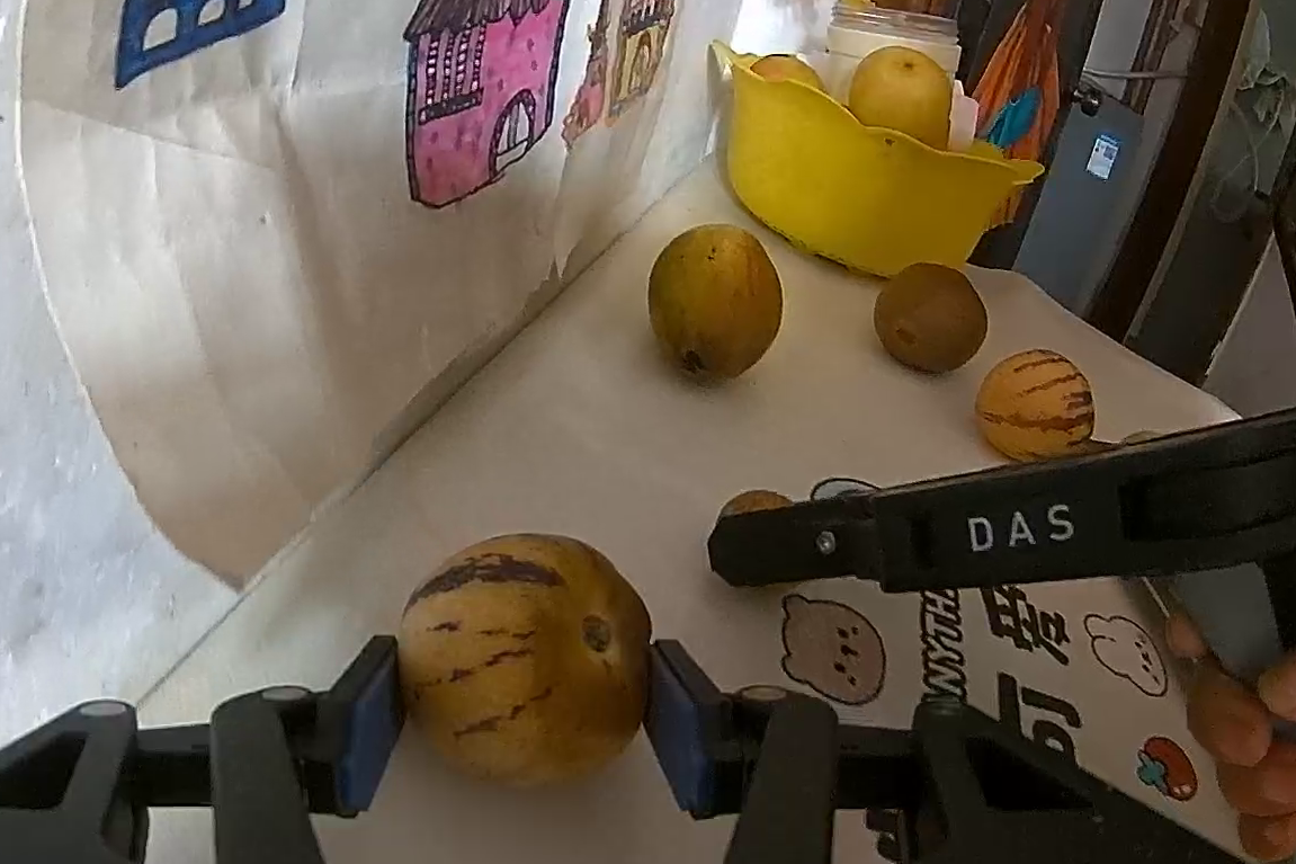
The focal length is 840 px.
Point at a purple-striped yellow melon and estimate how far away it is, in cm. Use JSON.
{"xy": [521, 659], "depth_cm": 12.6}
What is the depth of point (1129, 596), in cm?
25.5
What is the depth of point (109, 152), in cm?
9.7
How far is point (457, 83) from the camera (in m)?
0.175
